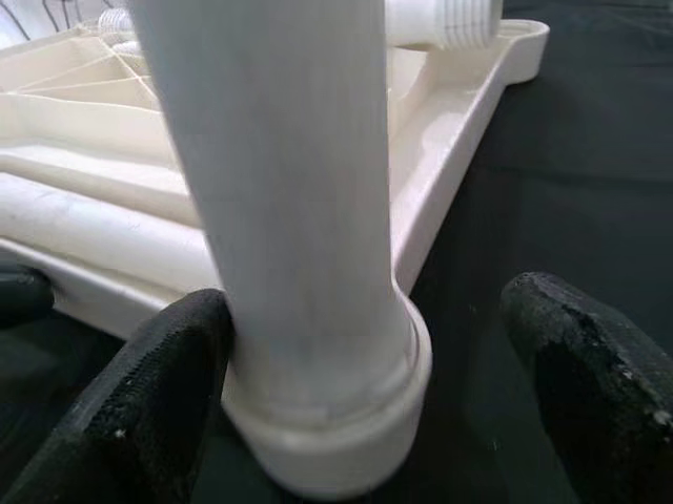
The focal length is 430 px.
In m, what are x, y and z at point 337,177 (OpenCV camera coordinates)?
(0.000, -0.010, 0.063)

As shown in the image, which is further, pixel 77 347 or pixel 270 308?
pixel 77 347

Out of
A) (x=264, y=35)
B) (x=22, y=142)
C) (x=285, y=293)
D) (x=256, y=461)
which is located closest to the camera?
(x=264, y=35)

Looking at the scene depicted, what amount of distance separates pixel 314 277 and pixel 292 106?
0.092 ft

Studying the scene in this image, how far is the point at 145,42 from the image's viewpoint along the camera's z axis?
5.8 cm

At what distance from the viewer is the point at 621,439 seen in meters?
0.063

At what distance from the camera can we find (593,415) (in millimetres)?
68

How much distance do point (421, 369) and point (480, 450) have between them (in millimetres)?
40

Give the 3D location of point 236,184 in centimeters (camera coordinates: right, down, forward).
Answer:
(-1.4, -0.9, 6.2)

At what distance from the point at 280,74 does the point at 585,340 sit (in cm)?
6.2

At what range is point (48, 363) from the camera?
0.538 feet

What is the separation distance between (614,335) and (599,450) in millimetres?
18

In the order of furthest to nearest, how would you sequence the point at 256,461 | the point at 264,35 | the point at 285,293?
the point at 256,461 > the point at 285,293 > the point at 264,35

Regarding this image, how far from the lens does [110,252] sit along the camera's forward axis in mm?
125

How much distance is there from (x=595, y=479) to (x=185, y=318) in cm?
7.3

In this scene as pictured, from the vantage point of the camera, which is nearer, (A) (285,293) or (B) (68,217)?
(A) (285,293)

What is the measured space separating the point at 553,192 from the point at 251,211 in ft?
0.715

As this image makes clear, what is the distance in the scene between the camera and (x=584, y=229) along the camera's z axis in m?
0.209

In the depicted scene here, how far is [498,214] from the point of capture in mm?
220

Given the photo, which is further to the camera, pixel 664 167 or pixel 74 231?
pixel 664 167

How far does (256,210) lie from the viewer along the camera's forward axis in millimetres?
64

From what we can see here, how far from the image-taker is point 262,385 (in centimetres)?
8.9

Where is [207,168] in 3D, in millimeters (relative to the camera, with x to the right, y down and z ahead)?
(-19, -12, 63)
